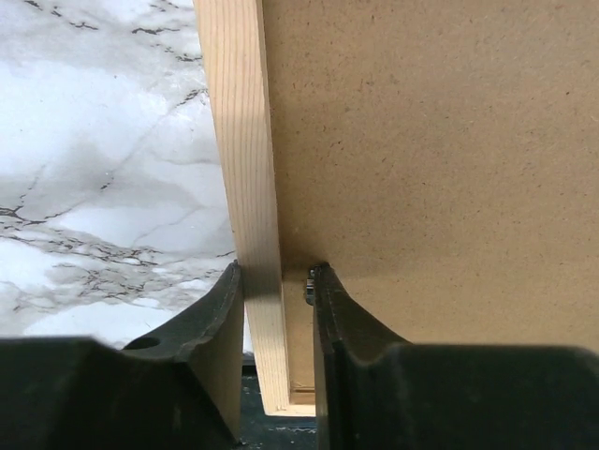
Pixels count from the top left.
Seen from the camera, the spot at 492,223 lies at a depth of 14.1 cm.
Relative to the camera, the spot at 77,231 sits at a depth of 15.3 cm.
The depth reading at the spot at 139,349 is 6.8 cm.
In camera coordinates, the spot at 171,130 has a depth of 12.4 cm.
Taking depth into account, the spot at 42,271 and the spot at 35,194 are 4.6 cm apart.
